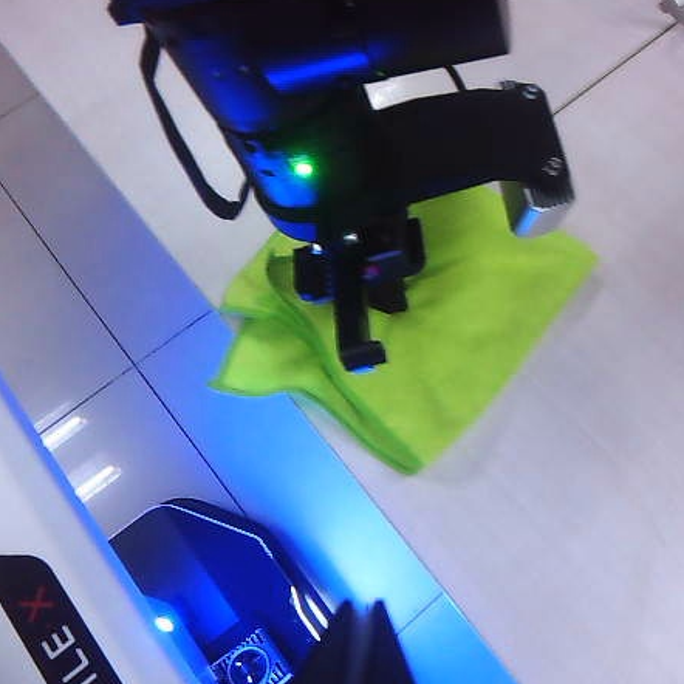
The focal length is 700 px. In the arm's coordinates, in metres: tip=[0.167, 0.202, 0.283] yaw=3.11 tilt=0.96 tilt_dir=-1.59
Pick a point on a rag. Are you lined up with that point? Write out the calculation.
Rag: pixel (465, 322)
Spot straight below the gripper: (435, 641)
Offset right in the picture ≈ 0.021 m
Offset up in the picture ≈ 0.157 m
Picture right, in the arm's axes = (cos(yaw), sin(yaw)) = (cos(3.11), sin(3.11)) = (-1.000, 0.032)
Picture up, in the arm's axes = (-sin(yaw), cos(yaw)) = (-0.032, -1.000)
Move = offset right * picture right + offset up * picture up = 0.021 * (-1.000, 0.032) + 0.157 * (-0.032, -1.000) = (-0.026, -0.156) m
New position = tip + move = (0.167, 0.202) + (-0.026, -0.156) = (0.141, 0.046) m
Length of the move = sqrt((-0.026)^2 + (-0.156)^2) = 0.158 m
Lined up (within 0.02 m)? 0.158 >= 0.02, so no
